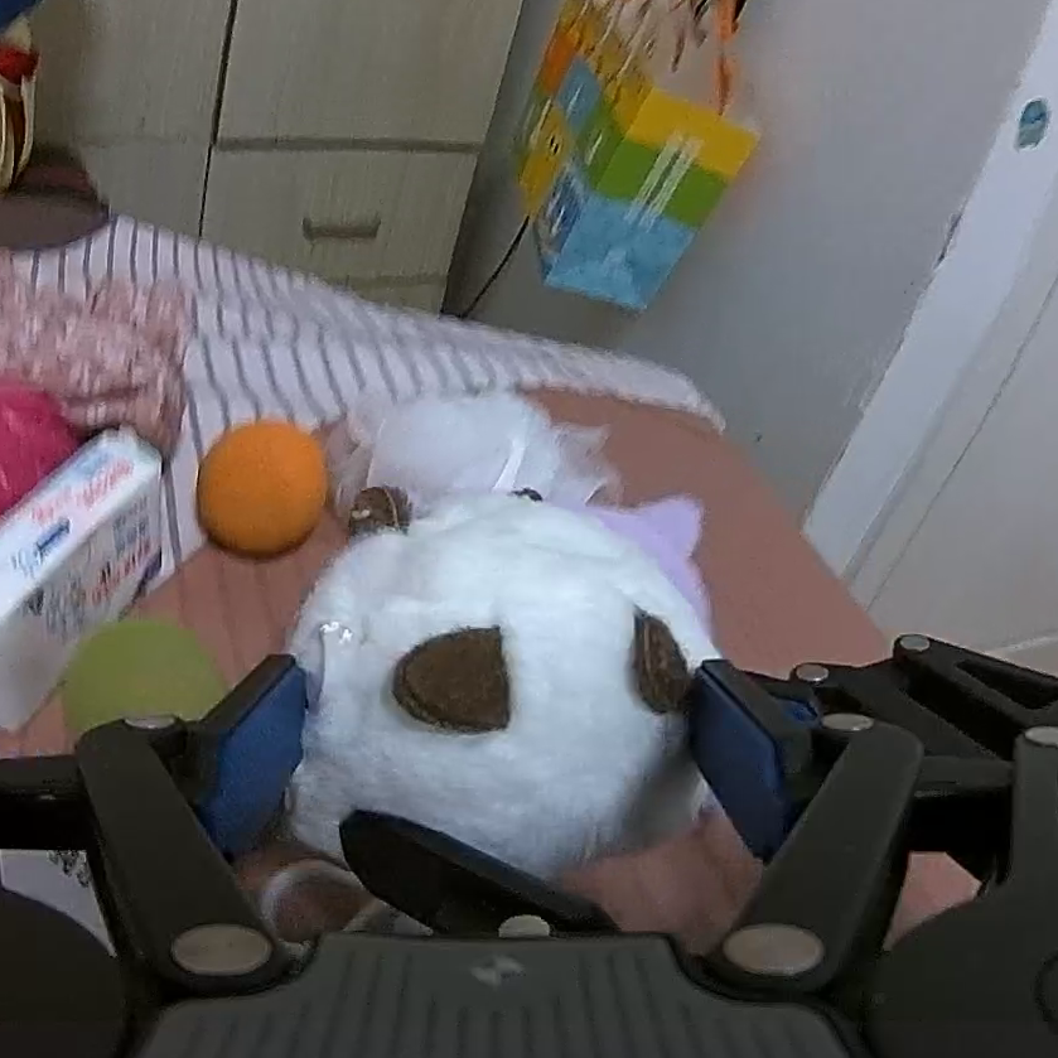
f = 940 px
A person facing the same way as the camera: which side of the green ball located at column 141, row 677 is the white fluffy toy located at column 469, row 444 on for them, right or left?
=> Right.
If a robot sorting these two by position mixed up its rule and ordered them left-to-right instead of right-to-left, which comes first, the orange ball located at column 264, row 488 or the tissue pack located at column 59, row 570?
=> The tissue pack.
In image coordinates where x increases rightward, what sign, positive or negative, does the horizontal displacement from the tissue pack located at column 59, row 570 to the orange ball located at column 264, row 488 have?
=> Positive.
